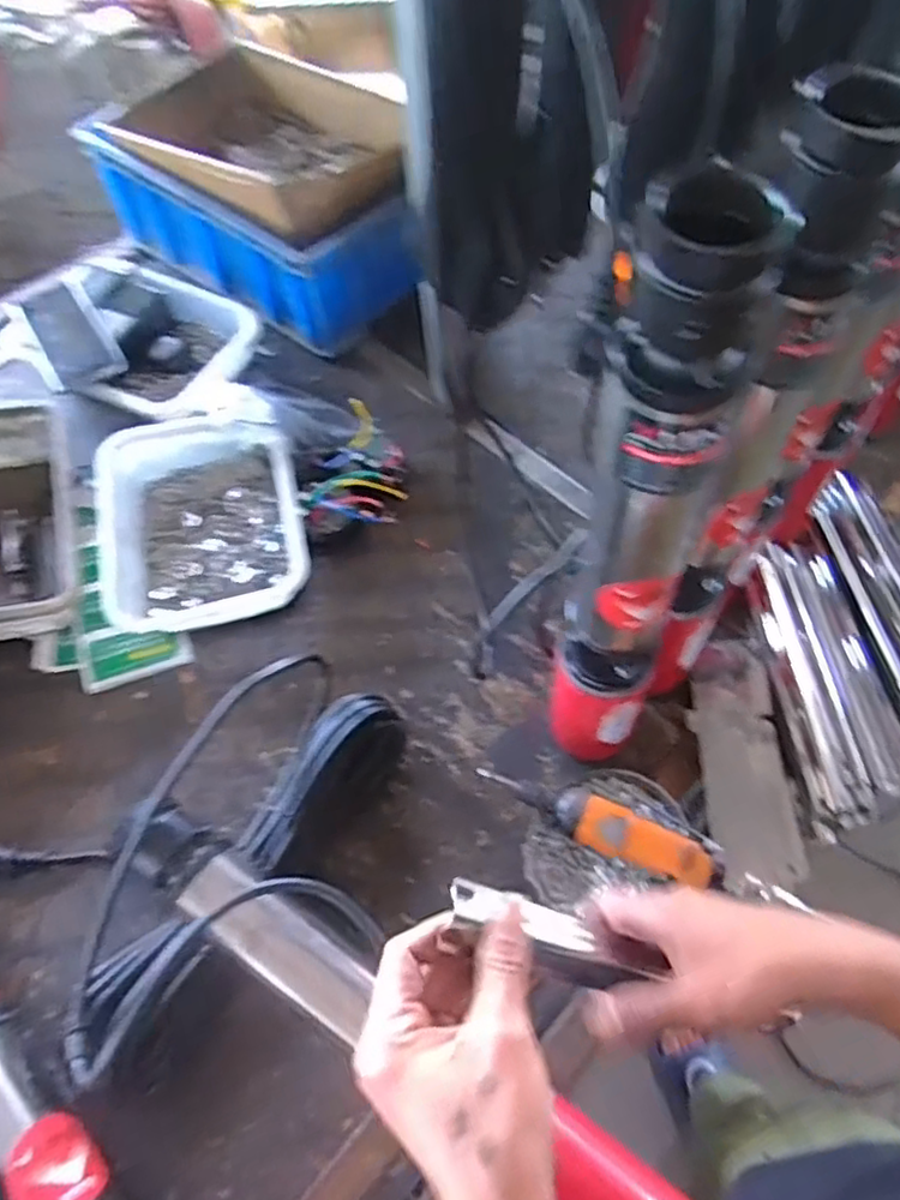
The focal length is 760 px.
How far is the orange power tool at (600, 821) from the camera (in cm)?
62.2
